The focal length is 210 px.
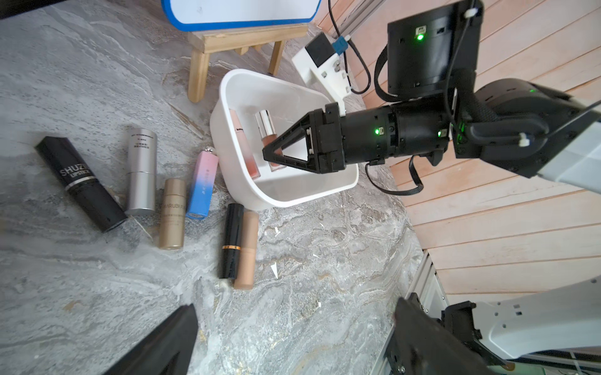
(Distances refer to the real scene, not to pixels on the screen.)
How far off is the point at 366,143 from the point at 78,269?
0.268 meters

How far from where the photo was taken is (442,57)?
17.0cm

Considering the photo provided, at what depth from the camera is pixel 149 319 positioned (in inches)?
6.96

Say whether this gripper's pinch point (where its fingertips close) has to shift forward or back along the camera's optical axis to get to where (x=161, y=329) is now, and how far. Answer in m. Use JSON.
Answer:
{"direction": "back", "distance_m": 0.019}

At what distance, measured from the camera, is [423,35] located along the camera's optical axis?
0.166 meters

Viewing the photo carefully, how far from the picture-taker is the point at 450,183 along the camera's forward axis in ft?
1.980

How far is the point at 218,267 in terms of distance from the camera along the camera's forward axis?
227 mm

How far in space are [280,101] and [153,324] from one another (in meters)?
0.293

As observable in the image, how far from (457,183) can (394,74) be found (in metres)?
0.549

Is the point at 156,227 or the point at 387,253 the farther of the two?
the point at 387,253

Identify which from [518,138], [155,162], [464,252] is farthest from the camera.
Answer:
[464,252]

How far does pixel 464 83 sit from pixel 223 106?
0.712 ft

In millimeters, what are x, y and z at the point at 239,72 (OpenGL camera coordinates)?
(-63, 128, -239)

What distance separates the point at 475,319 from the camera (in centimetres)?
36.0

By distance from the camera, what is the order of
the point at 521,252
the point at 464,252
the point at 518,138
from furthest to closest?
1. the point at 464,252
2. the point at 521,252
3. the point at 518,138

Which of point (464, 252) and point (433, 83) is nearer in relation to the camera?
point (433, 83)

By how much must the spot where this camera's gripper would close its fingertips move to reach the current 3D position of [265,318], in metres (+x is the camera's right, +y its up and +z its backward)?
(-0.034, -0.089, -0.151)

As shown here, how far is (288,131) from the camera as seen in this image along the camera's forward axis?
0.819 feet

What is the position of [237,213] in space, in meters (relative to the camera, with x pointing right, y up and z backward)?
(-0.066, -0.024, -0.240)

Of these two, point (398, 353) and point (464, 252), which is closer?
point (398, 353)

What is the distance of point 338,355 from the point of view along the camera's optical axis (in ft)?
0.996

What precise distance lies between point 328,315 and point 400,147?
0.243 m

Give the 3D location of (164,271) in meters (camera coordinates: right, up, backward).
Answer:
(-0.120, -0.069, -0.194)

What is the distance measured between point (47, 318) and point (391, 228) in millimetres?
577

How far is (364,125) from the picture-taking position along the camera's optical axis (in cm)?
22.2

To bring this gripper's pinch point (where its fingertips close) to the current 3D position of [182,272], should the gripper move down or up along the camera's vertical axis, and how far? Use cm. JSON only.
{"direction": "down", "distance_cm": 2.3}

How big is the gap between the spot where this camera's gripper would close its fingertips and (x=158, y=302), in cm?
15.5
